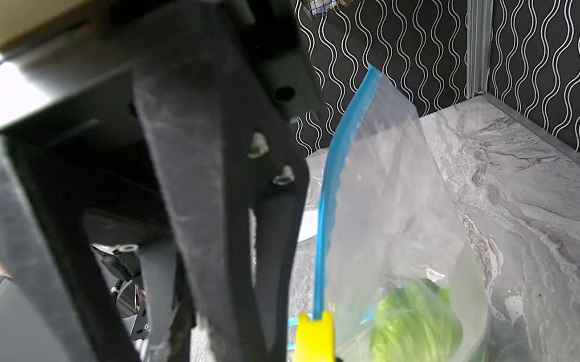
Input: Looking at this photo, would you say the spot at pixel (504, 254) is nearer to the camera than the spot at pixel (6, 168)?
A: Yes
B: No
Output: B
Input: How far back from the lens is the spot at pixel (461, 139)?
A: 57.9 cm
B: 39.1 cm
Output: A
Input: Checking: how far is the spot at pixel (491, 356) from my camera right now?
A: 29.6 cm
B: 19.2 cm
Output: A
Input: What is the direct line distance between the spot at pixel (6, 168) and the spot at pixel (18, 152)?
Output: 0.4 cm
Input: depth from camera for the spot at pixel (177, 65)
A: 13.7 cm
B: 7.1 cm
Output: B
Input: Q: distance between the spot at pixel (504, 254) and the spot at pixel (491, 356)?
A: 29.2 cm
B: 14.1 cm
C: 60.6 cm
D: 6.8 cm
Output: B
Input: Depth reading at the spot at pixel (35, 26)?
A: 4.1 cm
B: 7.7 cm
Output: B
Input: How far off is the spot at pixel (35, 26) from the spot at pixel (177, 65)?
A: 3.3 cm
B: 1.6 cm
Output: A
